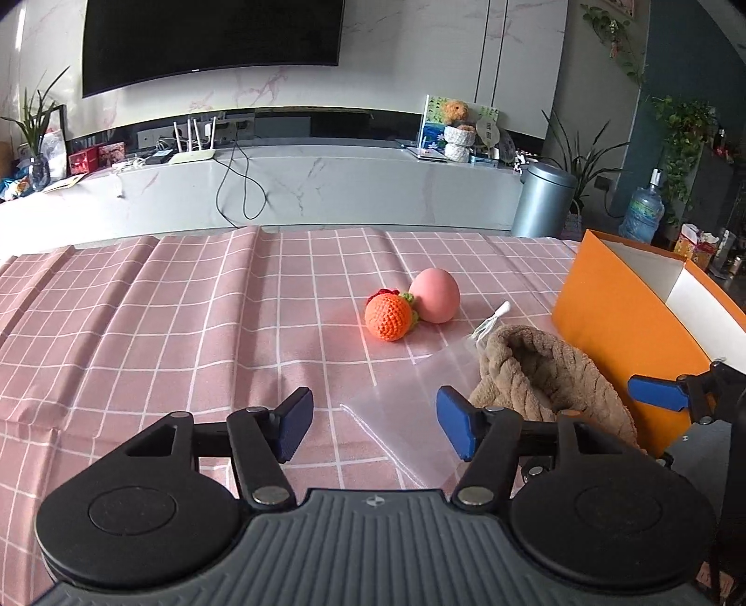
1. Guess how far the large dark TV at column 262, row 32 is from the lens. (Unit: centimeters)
From the viewpoint of this photo, the large dark TV at column 262, row 32 is 101.5 centimeters away.
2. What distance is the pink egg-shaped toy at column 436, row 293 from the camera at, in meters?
From the viewpoint of this photo, the pink egg-shaped toy at column 436, row 293 is 0.321 meters away.
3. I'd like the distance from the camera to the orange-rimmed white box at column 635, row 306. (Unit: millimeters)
Seen from the camera, the orange-rimmed white box at column 635, row 306 lies at a depth of 236 millimeters.
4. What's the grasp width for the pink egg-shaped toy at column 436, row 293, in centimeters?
To fit around the pink egg-shaped toy at column 436, row 293, the fingers should spread 4.6 centimeters.
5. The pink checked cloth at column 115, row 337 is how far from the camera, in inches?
In this image, the depth of the pink checked cloth at column 115, row 337 is roughly 10.7 inches.
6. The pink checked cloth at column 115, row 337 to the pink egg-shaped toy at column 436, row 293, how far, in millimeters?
The vector from the pink checked cloth at column 115, row 337 to the pink egg-shaped toy at column 436, row 293 has a length of 321 millimeters.
